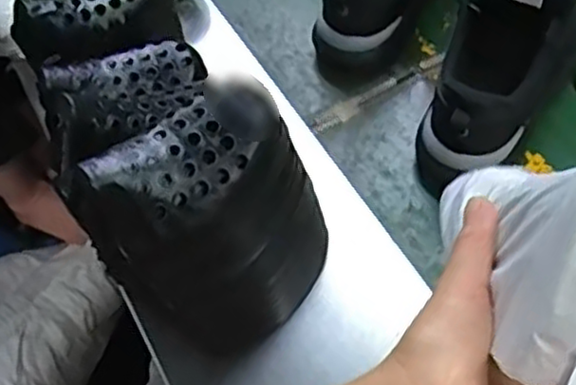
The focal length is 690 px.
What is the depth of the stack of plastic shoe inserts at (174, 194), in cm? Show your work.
Edge pixels: (212, 76), (212, 351)
True size ≈ 21.2 cm
Size in pixels = 351 − 76 = 275 px
Depth = focal length × true size / size in pixels = 690 × 21.2 / 275 = 53.2 cm
